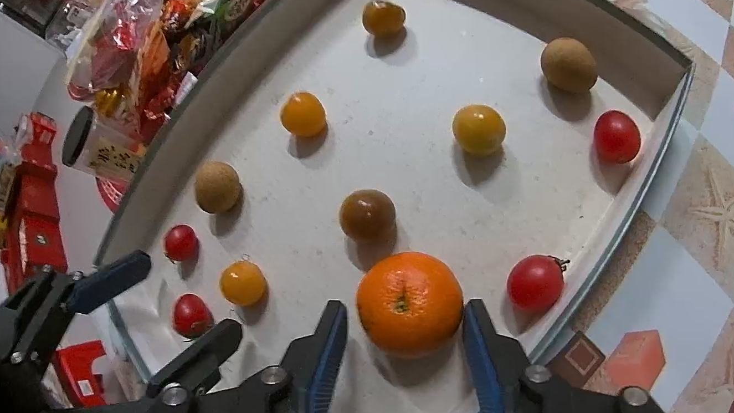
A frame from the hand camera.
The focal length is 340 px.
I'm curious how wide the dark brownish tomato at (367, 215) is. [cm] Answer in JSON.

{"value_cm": 2.3}

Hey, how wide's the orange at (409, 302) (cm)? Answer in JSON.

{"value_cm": 3.7}

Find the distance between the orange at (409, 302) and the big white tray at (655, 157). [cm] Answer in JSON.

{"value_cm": 10.5}

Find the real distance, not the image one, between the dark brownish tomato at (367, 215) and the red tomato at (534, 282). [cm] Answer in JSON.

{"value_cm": 6.7}

